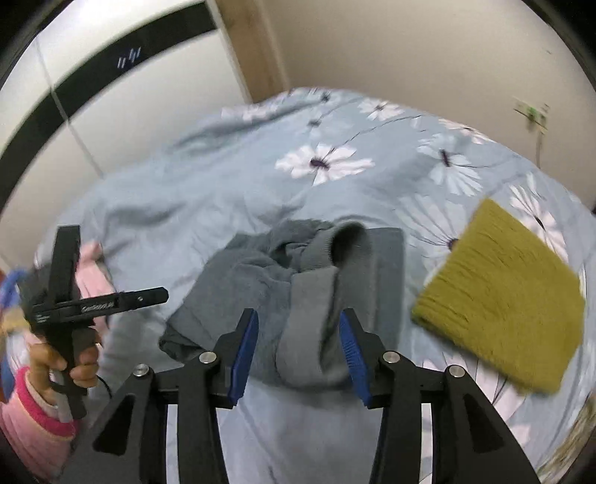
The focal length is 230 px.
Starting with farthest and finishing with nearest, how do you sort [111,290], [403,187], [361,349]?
[111,290] → [403,187] → [361,349]

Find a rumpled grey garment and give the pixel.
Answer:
(298, 283)

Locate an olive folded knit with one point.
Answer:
(503, 298)

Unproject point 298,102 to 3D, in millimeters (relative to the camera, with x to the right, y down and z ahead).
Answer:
(4, -553, 693)

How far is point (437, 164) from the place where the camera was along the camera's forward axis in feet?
1.26

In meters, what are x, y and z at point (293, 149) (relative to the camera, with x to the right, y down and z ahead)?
(-0.010, -0.275, 0.553)

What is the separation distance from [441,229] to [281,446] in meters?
0.37

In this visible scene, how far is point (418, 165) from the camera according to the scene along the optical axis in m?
0.37

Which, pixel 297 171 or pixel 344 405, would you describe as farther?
pixel 297 171

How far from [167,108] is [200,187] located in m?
0.90

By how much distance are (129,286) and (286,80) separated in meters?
2.90

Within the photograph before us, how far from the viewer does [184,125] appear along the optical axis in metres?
1.06

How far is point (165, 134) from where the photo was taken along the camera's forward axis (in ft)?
3.37

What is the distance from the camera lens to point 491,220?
0.768ft

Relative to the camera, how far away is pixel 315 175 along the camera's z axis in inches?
17.77

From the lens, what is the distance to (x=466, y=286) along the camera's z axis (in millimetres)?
209

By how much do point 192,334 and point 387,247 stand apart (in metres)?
0.24

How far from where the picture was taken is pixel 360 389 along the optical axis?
72 mm

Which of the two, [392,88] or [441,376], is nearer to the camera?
[441,376]
